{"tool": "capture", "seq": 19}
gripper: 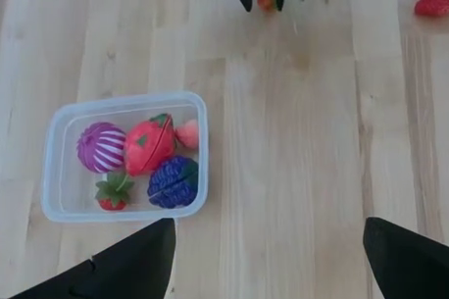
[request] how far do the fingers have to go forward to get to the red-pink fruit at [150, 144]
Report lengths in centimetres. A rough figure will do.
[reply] 21 cm
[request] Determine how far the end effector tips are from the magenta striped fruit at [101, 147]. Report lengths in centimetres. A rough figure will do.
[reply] 27 cm
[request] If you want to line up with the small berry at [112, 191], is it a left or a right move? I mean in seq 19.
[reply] left
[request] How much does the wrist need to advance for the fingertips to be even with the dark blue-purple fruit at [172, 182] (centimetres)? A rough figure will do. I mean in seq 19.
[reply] 18 cm
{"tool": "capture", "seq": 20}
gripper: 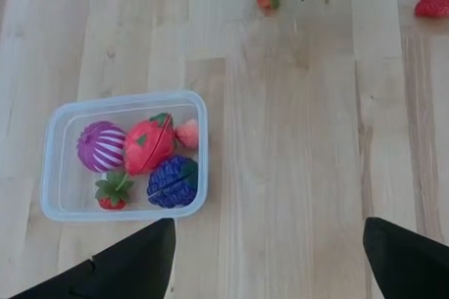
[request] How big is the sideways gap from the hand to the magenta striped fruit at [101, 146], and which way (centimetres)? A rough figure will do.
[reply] 16 cm to the left
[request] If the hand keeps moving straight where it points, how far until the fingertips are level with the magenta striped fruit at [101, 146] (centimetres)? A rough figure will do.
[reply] 22 cm
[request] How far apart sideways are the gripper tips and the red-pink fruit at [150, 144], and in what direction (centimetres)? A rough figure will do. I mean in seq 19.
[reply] 10 cm to the left
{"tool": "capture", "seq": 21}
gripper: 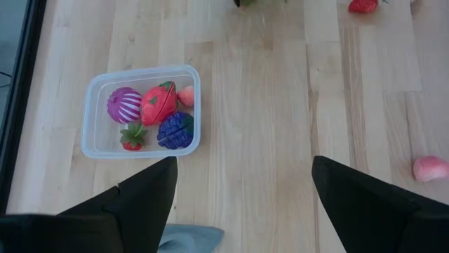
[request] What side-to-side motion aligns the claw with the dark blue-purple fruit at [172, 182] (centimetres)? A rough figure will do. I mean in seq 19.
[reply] 8 cm to the left
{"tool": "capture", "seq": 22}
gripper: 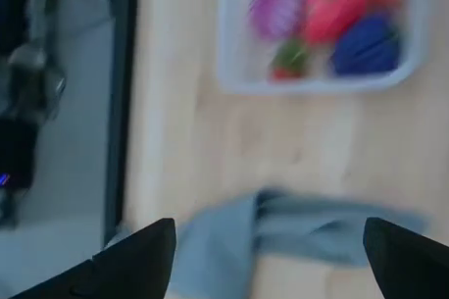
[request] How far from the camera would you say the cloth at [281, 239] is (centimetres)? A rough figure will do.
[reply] 31 cm
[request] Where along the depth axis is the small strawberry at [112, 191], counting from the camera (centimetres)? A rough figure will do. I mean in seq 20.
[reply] 32 cm
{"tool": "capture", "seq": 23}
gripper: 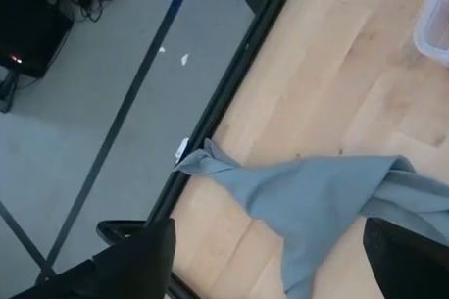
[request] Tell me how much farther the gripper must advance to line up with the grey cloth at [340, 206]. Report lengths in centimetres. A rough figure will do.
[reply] 20 cm
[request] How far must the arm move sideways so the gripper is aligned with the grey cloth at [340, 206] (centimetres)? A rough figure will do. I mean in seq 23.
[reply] 9 cm to the right
